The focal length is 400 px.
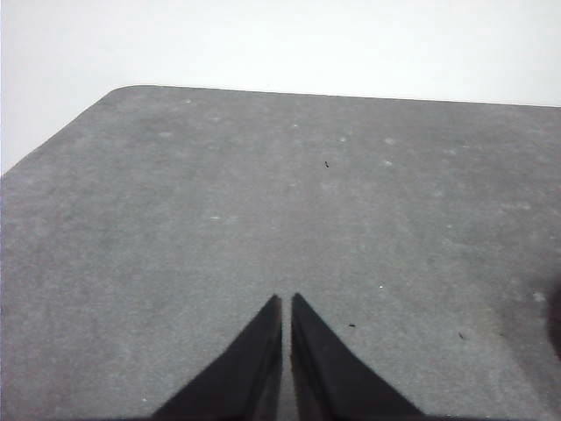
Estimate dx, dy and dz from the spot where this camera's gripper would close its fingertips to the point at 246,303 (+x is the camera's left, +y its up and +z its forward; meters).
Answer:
(0.030, -0.036, 0.159)

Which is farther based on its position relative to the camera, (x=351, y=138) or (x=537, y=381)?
(x=351, y=138)

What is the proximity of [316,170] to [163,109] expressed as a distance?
287 mm

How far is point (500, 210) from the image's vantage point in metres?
0.408

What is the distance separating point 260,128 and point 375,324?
1.184ft

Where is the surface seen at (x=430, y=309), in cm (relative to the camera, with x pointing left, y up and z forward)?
(-10.3, -7.1, 28.7)

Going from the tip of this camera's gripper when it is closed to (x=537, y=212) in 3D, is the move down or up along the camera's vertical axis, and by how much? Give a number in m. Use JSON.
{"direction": "up", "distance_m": 0.028}

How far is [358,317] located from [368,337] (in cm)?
1.8

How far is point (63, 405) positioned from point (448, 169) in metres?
0.441

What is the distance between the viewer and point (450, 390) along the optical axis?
0.765 ft

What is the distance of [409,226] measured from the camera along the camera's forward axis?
375mm

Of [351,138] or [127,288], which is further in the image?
[351,138]

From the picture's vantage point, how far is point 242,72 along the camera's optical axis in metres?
0.680

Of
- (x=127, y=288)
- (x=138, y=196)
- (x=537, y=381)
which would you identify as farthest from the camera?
(x=138, y=196)

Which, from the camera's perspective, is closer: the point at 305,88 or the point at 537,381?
the point at 537,381

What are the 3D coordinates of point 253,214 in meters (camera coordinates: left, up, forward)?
(0.032, -0.003, 0.378)

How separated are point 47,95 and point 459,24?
27.62 inches

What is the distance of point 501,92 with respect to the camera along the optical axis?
2.315 feet

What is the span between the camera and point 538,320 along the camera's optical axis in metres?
0.283

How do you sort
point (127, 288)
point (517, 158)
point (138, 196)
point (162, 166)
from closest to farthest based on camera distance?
point (127, 288), point (138, 196), point (162, 166), point (517, 158)

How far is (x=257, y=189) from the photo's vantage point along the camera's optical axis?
16.41 inches

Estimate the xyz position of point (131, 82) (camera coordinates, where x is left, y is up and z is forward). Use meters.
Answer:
(0.267, 0.222, 0.687)

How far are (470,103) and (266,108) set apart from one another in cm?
36.8

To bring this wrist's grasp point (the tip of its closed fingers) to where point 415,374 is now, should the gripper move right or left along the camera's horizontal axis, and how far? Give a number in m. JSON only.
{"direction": "right", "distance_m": 0.076}

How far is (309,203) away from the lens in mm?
400

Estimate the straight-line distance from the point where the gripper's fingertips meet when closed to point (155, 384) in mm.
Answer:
146

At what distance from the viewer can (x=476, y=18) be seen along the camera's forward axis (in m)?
0.639
